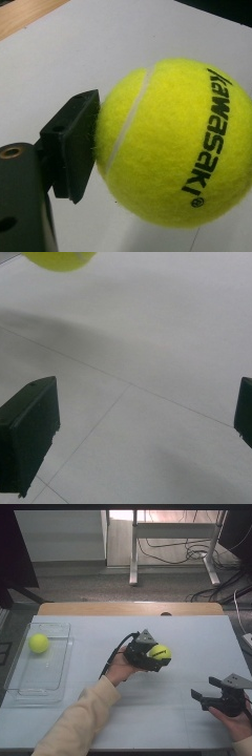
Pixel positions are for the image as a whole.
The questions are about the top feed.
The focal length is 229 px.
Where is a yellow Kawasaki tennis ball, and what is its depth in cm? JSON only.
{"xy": [177, 142], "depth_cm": 7.5}
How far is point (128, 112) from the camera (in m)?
0.080
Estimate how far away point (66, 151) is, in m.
0.076
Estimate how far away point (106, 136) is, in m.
0.086
